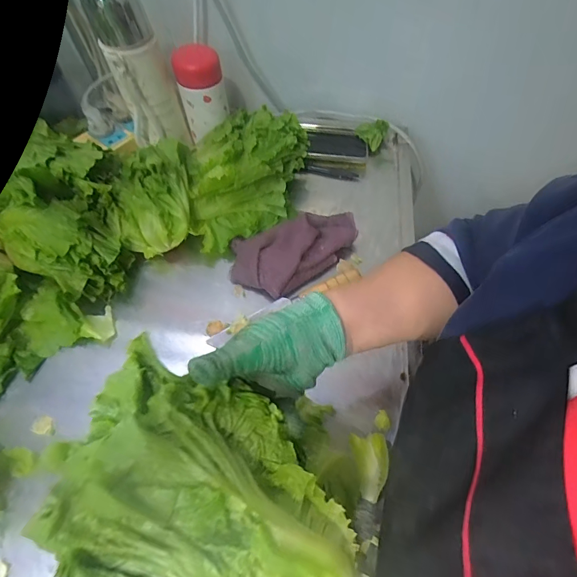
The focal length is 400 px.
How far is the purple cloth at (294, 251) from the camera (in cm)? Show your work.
Endpoints: (230, 280), (356, 225)
Real size ≈ 19.2 cm
Size in the image = sqrt((356 - 230)^2 + (280 - 225)^2) = 137 px
Depth = focal length * real size / size in the image = 400 * 19.2 / 137 = 56.1 cm
